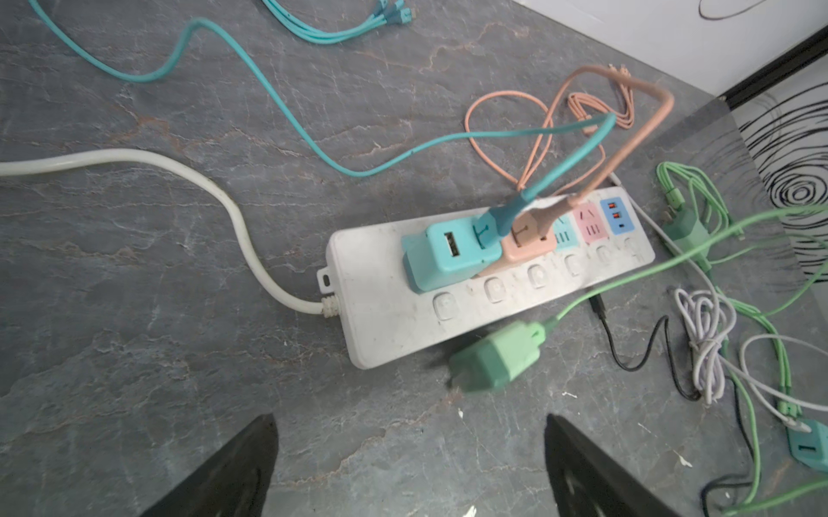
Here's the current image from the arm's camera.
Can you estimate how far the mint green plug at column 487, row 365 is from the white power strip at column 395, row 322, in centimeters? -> 6.1 cm
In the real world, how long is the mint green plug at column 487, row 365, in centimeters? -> 7.4 cm
